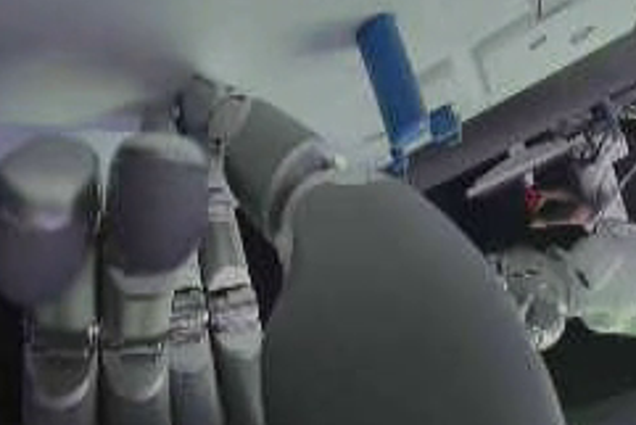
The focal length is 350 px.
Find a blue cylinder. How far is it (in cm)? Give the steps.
Pixel: (383, 51)
Opposite edges: (372, 16), (414, 141)
Span in pixels = sqrt((414 - 372)^2 + (141 - 16)^2) = 132 px
Physical span: about 3.9 cm
Distance = focal length * physical span / span in pixels = 350 * 3.9 / 132 = 10.3 cm
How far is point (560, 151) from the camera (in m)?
1.264
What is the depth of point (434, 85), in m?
0.208
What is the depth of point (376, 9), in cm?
11.6
